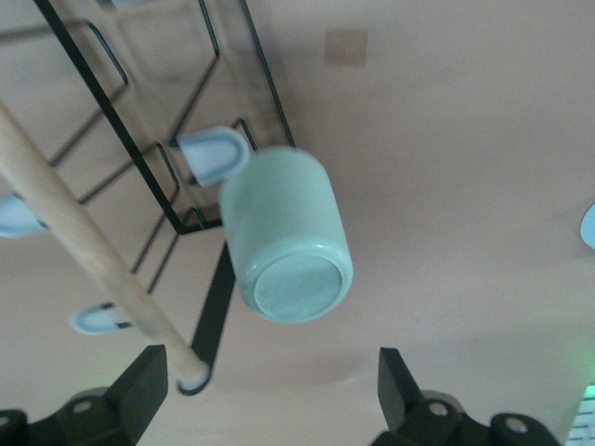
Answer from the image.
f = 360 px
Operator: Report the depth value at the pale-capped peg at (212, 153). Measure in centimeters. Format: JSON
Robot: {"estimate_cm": 14}
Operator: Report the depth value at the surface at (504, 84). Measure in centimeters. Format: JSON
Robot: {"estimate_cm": 27}
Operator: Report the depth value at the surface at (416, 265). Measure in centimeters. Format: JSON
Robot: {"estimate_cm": 37}
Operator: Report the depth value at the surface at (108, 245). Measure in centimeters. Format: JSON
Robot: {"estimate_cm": 15}
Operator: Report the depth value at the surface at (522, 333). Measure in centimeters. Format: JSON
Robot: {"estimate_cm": 43}
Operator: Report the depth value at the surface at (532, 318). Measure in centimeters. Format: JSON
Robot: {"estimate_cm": 41}
